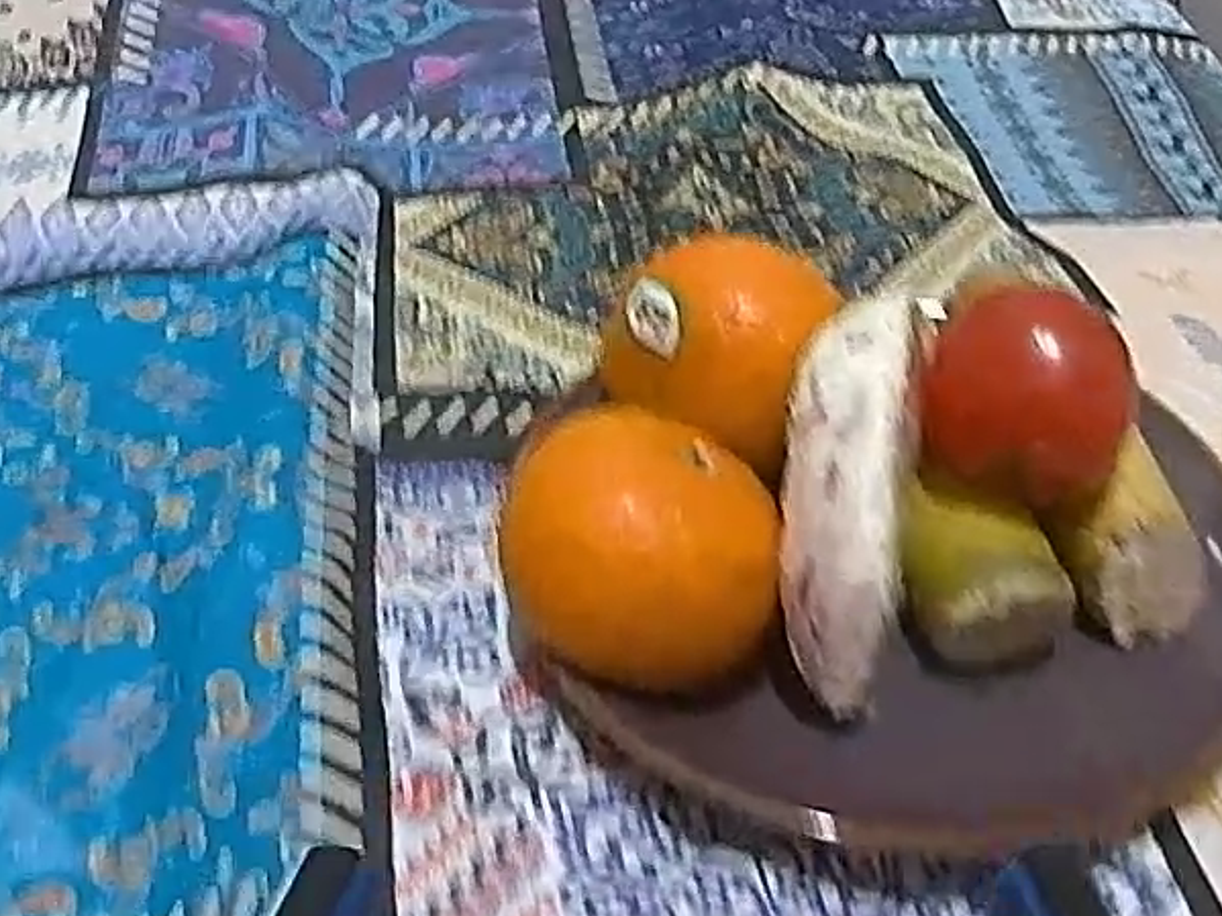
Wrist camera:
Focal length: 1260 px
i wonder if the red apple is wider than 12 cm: Nope
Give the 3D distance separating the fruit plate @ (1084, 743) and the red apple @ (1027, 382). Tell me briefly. Roughly 8.2 cm.
